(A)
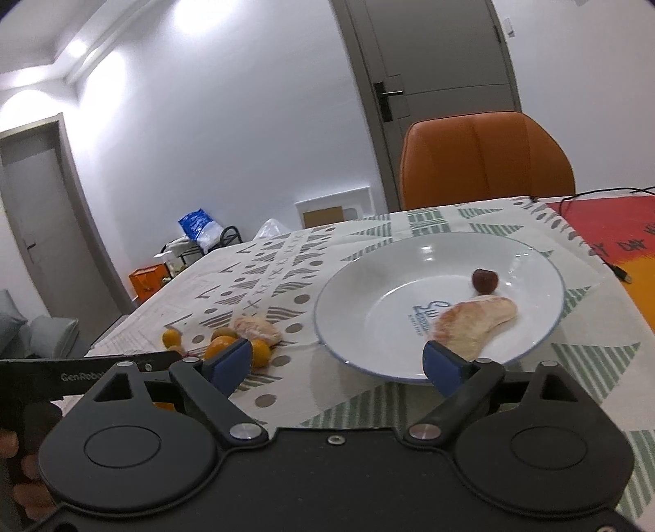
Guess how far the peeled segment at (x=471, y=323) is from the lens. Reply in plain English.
The peeled segment at (x=471, y=323) is at a depth of 207 millimetres.
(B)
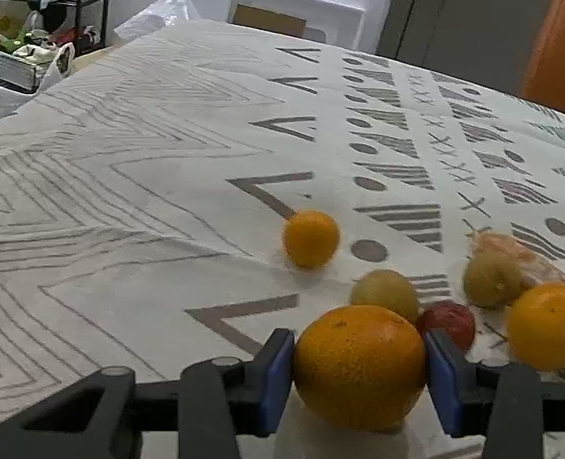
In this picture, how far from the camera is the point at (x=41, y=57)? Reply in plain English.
Along the camera's viewing axis, the point at (x=41, y=57) is 1412 millimetres out.
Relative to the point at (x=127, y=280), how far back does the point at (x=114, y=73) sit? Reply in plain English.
Compared with the point at (x=127, y=280), the point at (x=114, y=73) is farther from the lens by 156 millimetres.
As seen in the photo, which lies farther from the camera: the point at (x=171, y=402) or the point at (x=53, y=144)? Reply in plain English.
For the point at (x=171, y=402) versus the point at (x=53, y=144), the deeper object is the point at (x=53, y=144).
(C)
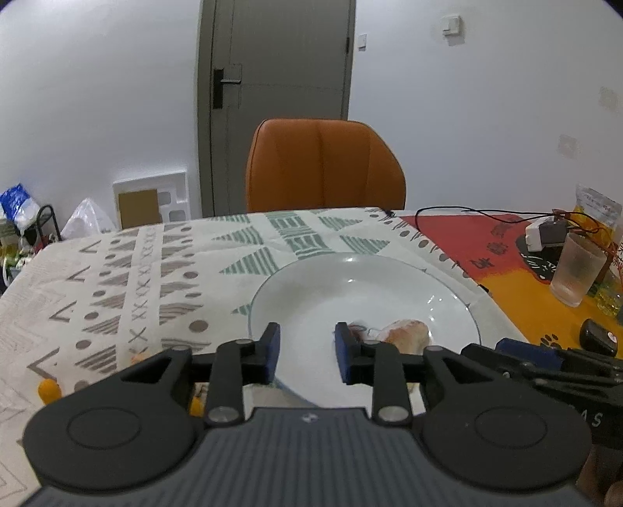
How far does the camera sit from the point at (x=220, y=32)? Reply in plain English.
In camera coordinates, the point at (x=220, y=32) has a depth of 1149 millimetres.
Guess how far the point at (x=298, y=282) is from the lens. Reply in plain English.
The distance between the lens and the point at (x=298, y=282) is 295 millimetres.
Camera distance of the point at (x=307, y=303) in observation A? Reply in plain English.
The estimated depth of the point at (x=307, y=303) in observation A from the camera is 336 millimetres.
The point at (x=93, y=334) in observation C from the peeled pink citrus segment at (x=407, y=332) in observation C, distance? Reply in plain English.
The estimated distance from the peeled pink citrus segment at (x=407, y=332) in observation C to the point at (x=93, y=334) in observation C is 310 millimetres.
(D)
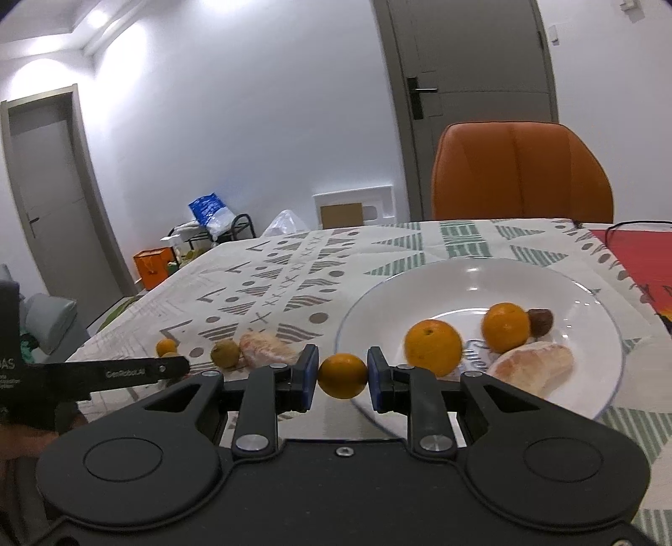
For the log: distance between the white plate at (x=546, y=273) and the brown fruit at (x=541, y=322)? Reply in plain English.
The vector from the white plate at (x=546, y=273) to the brown fruit at (x=541, y=322) has a length of 54 millimetres.
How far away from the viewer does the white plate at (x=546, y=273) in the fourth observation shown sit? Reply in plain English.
The estimated depth of the white plate at (x=546, y=273) in the fourth observation shown from the camera is 235 millimetres.
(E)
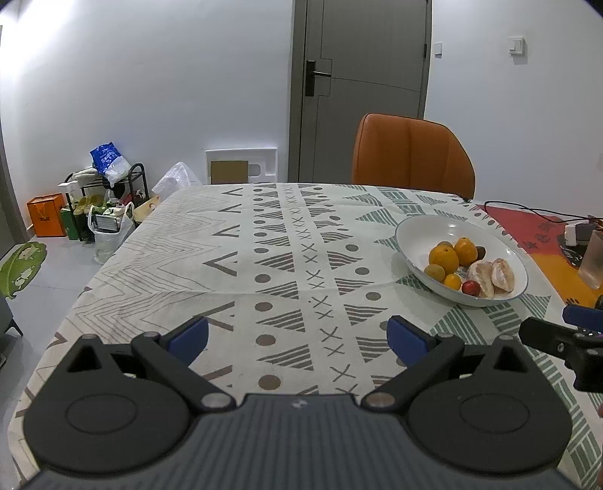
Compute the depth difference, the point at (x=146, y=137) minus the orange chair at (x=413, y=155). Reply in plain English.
Behind the orange chair at (x=413, y=155), at a greater camera distance, sits the point at (x=146, y=137), by 706 millimetres.
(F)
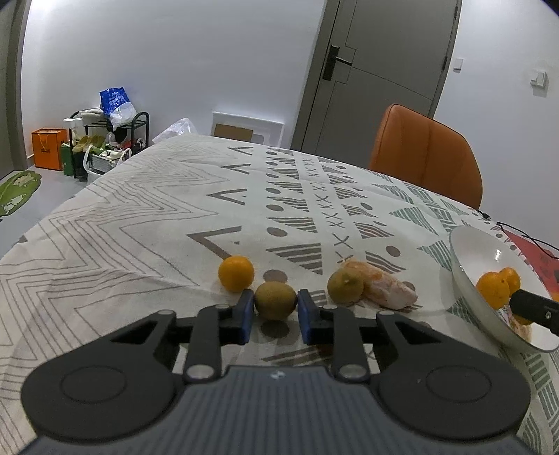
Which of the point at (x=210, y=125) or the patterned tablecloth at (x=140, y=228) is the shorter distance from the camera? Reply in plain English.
The point at (x=210, y=125) and the patterned tablecloth at (x=140, y=228) differ in depth, and the closer of them is the patterned tablecloth at (x=140, y=228).
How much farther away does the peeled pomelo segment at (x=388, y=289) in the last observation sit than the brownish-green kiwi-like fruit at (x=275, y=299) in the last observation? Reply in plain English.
The front-to-back separation from the brownish-green kiwi-like fruit at (x=275, y=299) in the last observation back to the peeled pomelo segment at (x=388, y=289) in the last observation is 46 millimetres.
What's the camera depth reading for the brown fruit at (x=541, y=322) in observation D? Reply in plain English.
Relative to the camera, the brown fruit at (x=541, y=322) in observation D sits at a depth of 206 millimetres.
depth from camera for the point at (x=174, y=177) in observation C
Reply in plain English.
The estimated depth of the point at (x=174, y=177) in observation C from the camera is 1464 millimetres.
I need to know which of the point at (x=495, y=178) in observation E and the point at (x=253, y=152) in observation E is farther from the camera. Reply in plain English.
Seen from the camera, of the point at (x=495, y=178) in observation E and the point at (x=253, y=152) in observation E the further one is the point at (x=253, y=152) in observation E.
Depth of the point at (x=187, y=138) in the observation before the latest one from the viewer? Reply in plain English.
Judging by eye, the point at (x=187, y=138) in the observation before the latest one is 1610 millimetres from the camera.
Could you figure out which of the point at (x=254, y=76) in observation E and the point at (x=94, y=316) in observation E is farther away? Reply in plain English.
Between the point at (x=254, y=76) in observation E and the point at (x=94, y=316) in observation E, the more distant from the lens is the point at (x=254, y=76) in observation E.
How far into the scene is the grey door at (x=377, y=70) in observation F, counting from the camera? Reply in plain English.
The image puts the grey door at (x=377, y=70) in observation F at a depth of 1304 millimetres.
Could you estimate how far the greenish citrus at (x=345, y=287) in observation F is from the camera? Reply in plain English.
From the lens, the greenish citrus at (x=345, y=287) in observation F is about 180 millimetres away.
